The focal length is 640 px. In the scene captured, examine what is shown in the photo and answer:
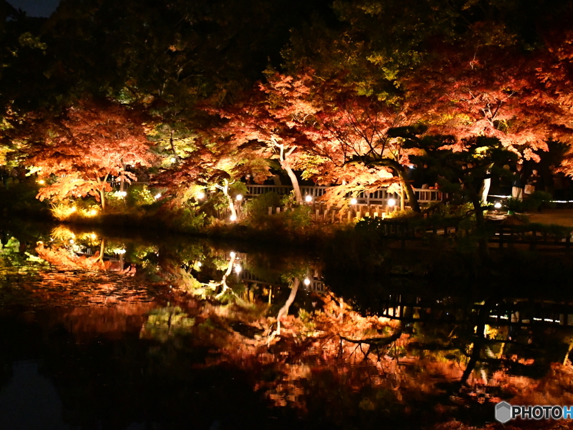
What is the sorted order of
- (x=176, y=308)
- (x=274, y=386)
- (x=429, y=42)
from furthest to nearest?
(x=429, y=42)
(x=176, y=308)
(x=274, y=386)

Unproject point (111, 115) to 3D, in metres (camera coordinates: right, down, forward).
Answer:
(-7.25, -4.12, 26.59)

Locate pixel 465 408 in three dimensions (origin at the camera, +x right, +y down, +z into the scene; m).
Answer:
(1.91, 2.07, 6.90)

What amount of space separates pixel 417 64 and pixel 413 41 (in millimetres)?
1233

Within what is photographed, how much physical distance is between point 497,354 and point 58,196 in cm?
2350

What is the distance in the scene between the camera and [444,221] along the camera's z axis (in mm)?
14336

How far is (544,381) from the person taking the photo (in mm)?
7846

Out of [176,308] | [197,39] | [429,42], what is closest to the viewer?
[176,308]

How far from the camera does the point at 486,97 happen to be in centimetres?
1796

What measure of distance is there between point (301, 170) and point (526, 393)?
78.4ft

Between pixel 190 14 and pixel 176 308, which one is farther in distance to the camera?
pixel 190 14

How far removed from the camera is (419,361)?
8.71 m

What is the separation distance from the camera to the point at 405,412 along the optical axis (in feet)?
22.1

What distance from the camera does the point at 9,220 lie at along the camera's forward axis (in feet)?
102

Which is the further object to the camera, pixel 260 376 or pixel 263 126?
pixel 263 126

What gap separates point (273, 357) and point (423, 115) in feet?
40.8

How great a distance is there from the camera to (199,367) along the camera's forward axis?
26.6 ft

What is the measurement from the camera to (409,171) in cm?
2970

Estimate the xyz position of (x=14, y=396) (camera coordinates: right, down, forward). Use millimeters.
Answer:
(-2995, 1997, 7069)

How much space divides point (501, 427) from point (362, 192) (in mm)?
16505

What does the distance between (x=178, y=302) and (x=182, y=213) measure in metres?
13.1

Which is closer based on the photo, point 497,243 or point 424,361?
point 424,361

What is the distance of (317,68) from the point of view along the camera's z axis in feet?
69.3
